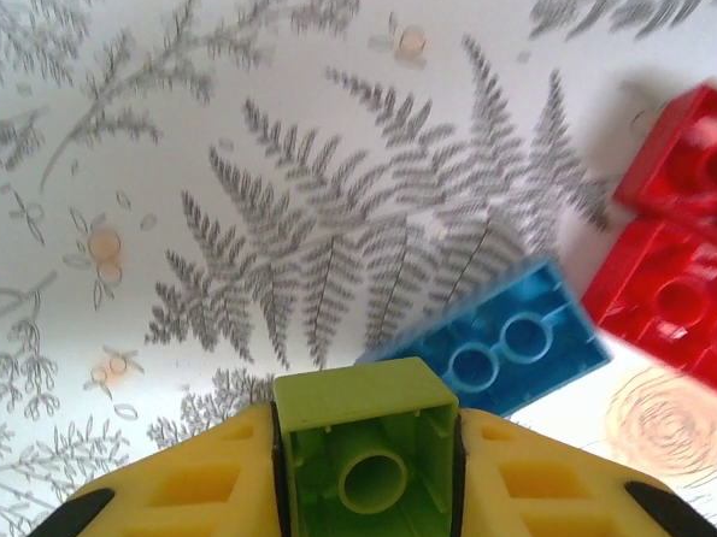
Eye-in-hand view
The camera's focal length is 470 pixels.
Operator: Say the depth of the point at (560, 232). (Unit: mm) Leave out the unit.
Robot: 141
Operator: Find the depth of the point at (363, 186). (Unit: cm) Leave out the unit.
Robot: 15.0
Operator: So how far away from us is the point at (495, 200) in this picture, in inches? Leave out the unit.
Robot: 5.6
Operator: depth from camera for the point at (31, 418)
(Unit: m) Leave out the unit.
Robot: 0.178
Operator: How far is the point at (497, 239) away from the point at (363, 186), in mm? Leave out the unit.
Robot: 45
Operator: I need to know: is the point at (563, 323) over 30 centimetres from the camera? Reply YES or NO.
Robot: NO.
